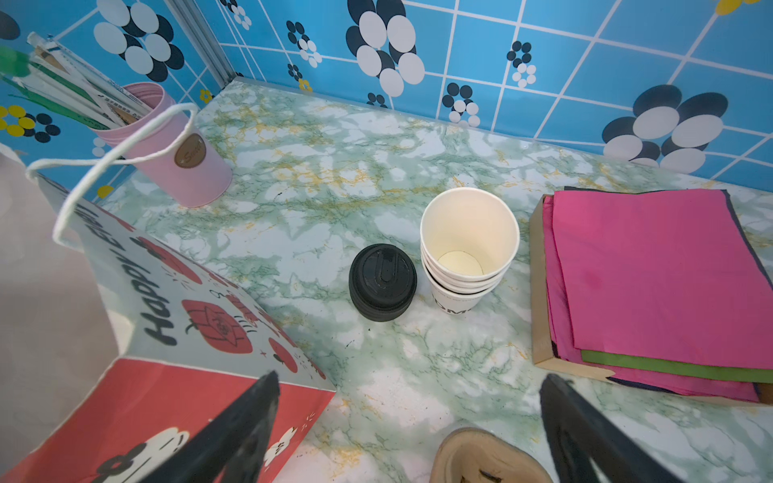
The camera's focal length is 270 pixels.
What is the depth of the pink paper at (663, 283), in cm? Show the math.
Actual span ≈ 20.1 cm
Edges: (663, 191), (663, 359)
Span in the image = 359 - 191 = 168 px
Distance from the camera = focal length × actual span / span in the image = 270 × 20.1 / 168 = 32.3 cm
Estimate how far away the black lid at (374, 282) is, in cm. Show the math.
Actual span ≈ 8.6 cm
Edges: (349, 282), (416, 282)
Span in the image = 416 - 349 = 67 px
Distance from the camera = focal length × actual span / span in the image = 270 × 8.6 / 67 = 34.7 cm
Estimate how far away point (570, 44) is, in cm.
40.2
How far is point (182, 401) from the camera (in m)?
0.131
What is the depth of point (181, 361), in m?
0.122
